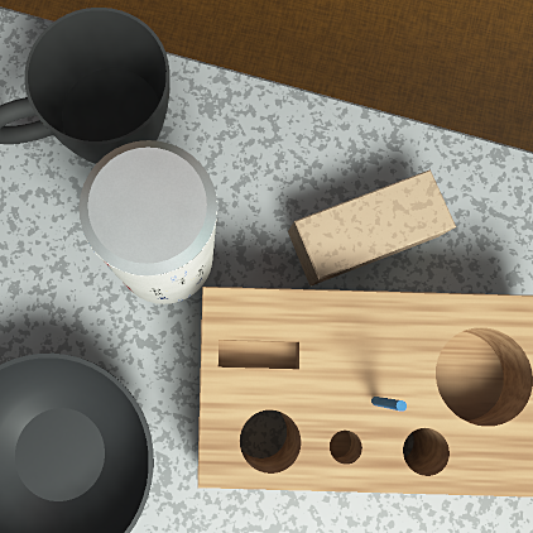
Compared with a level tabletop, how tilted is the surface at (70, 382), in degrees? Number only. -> 42
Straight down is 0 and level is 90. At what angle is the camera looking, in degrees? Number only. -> 9
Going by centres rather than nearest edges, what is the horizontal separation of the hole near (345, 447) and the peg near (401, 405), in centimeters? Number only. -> 2.5
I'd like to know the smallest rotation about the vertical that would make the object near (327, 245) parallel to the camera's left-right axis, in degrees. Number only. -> 22
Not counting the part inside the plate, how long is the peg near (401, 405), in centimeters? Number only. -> 4.5
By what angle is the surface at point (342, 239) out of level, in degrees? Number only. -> 0
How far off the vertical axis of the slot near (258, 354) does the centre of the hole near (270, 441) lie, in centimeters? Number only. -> 3.9
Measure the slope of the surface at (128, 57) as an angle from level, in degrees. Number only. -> 82
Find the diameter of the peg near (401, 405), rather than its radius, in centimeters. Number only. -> 0.4
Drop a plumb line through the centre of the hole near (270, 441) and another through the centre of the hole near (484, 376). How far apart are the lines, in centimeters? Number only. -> 10.3
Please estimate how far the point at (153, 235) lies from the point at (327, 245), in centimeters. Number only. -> 13.1
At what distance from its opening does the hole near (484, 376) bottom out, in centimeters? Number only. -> 3.4
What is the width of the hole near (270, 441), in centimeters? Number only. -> 2.8
